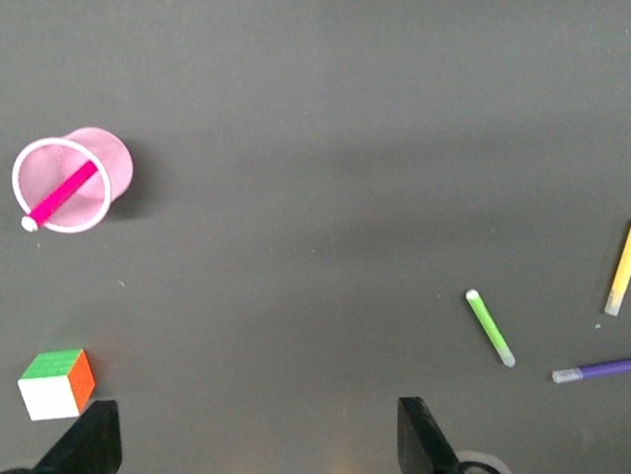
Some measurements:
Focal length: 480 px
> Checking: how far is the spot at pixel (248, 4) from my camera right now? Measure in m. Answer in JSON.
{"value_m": 0.483}
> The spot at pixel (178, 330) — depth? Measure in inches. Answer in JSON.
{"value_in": 24.0}
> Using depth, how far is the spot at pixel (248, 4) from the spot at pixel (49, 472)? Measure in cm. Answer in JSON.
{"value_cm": 47.4}
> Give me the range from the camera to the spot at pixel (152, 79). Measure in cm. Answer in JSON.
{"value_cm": 50.0}
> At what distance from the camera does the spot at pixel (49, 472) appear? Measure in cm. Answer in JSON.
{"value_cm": 11.0}
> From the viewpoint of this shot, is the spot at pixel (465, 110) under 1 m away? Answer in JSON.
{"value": true}
